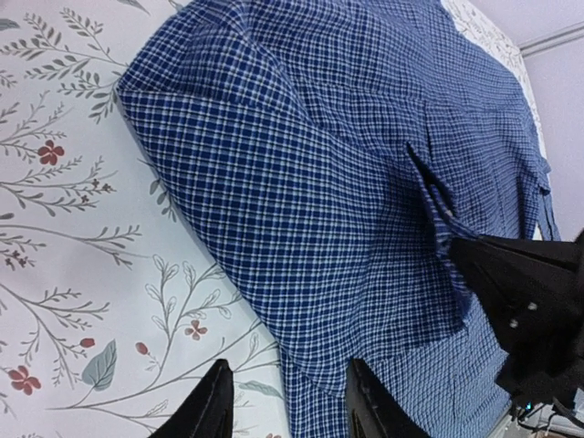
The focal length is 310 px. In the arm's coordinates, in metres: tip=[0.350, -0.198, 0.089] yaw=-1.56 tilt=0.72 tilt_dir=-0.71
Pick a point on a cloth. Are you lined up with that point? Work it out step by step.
Cloth: pixel (327, 137)
Where the gripper would land, going straight down: (213, 315)
Gap right in the picture ≈ 0.057 m
Gap up in the picture ≈ 0.102 m
Picture right, in the arm's axes = (cos(yaw), sin(yaw)) = (cos(-1.56), sin(-1.56)) = (0.011, -1.000)
Picture up, in the arm's axes = (-sin(yaw), cos(yaw)) = (1.000, 0.011)
Move = gap right × picture right + gap up × picture up = 0.057 × (0.011, -1.000) + 0.102 × (1.000, 0.011) = (0.103, -0.056) m
Target = tip + move = (0.350, -0.198) + (0.103, -0.056) = (0.453, -0.254) m
Distance to move = √(0.103² + (-0.056)²) = 0.117 m
Lined up (within 0.02 m)? 0.117 ≥ 0.02, so no
